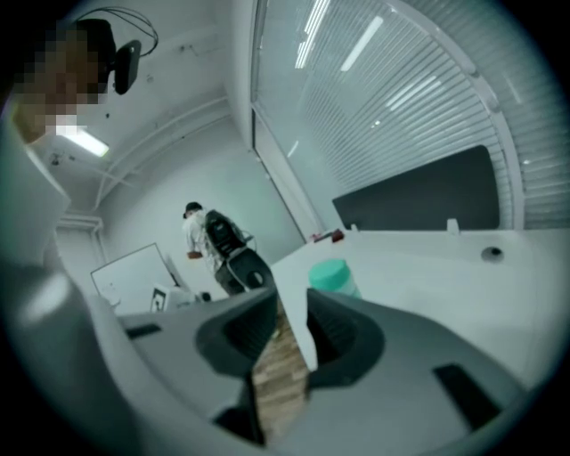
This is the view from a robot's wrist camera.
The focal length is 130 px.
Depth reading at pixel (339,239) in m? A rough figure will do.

Roughly 0.84 m.

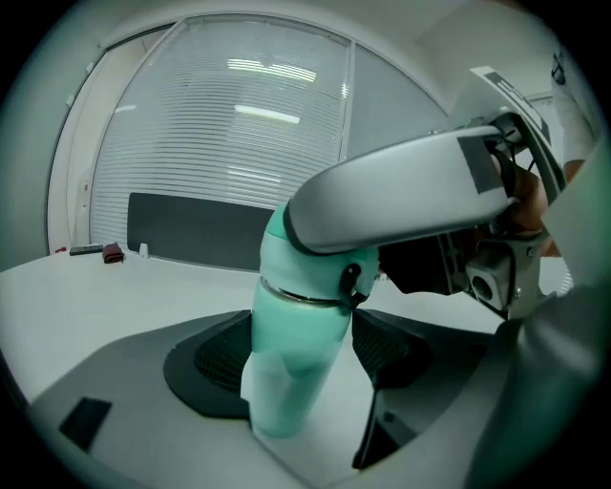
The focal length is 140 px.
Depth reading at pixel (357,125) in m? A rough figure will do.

Roughly 0.59 m.

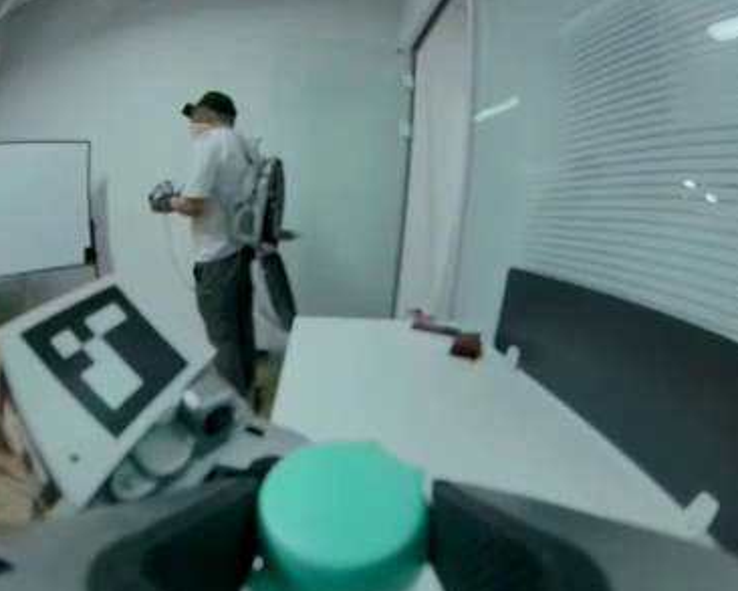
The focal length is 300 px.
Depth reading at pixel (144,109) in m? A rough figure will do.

Roughly 1.88 m.

